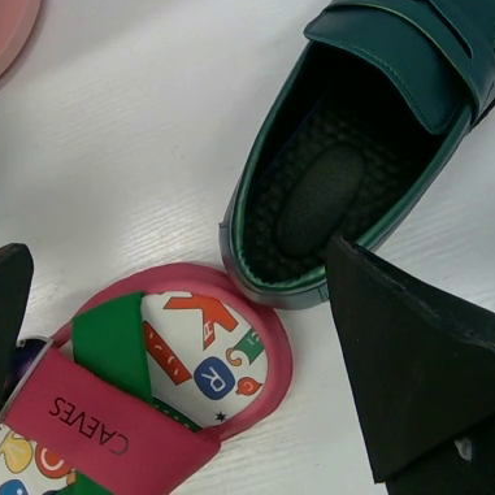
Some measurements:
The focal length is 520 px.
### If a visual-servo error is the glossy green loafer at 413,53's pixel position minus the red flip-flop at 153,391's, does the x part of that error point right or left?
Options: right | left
right

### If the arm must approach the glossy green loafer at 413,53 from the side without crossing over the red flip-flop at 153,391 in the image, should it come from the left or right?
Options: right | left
right

